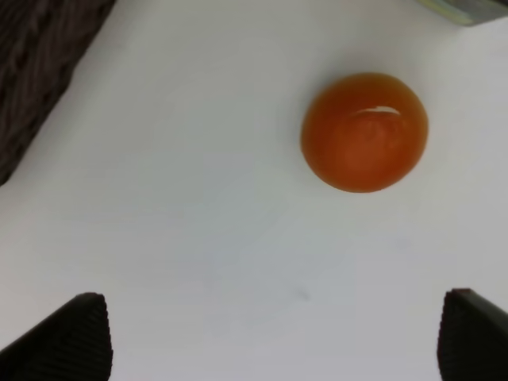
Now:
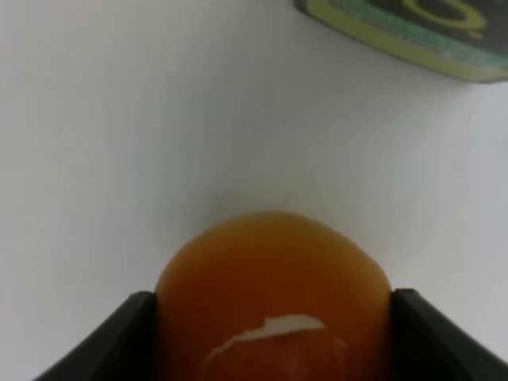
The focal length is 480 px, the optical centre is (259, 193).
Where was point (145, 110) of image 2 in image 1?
[284, 37]
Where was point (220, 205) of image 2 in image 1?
[321, 92]
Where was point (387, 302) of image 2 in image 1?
on the gripper
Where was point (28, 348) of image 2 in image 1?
[210, 172]
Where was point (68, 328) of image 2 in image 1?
[233, 160]
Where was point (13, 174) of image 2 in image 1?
[210, 72]
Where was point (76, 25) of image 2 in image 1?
out of view
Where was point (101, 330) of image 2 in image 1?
on the gripper
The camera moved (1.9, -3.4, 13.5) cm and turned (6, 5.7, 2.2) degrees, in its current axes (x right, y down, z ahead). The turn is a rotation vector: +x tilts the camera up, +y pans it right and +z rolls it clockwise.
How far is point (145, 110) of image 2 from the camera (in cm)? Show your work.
In image 1: (284, 37)
Lens distortion: small
Corrected for the turn = (284, 37) rotated by (-6, -5.7, -2.2) degrees = (231, 91)
Shift in x = 231 − 145 = 86 px
Pixels from centre = 231 − 259 = -28 px
Depth = (focal length × move right − pixels from centre × move ahead) ÷ shift = (480 × 1.9 − (-28) × 13.5) ÷ 86 = (912 − (-378)) ÷ 86 = 1290 ÷ 86 = 15.0 cm
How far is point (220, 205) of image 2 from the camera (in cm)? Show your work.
In image 1: (321, 92)
Lens distortion: small
Corrected for the turn = (321, 92) rotated by (-6, -5.7, -2.2) degrees = (269, 143)
Shift in y = 143 − 205 = -62 px
Pixels from centre = 143 − 193 = -50 px
Depth = (focal length × move down − pixels from centre × move ahead) ÷ shift = (480 × (-3.4) − (-50) × 13.5) ÷ (-62) = (-1632 − (-675)) ÷ (-62) = -957 ÷ (-62) = 15.4 cm
